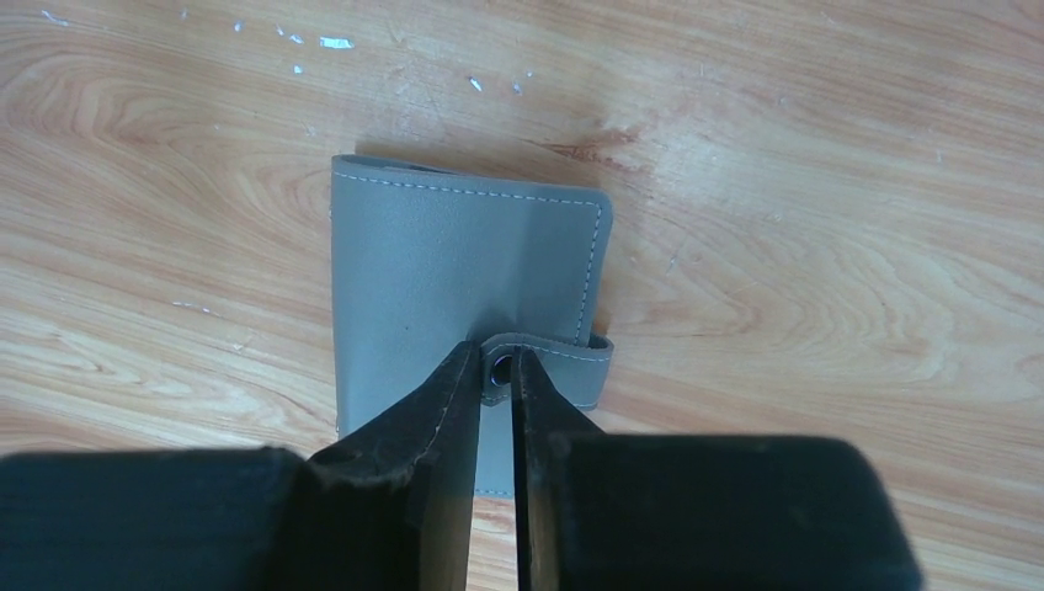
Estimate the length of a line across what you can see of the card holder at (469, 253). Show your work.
Physical span ≈ 7.6 cm
Edge pixels: (334, 326), (592, 326)
Span in the image = 592 - 334 = 258 px
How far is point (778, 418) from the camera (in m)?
0.17
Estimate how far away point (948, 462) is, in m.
0.17
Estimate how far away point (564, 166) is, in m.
0.14
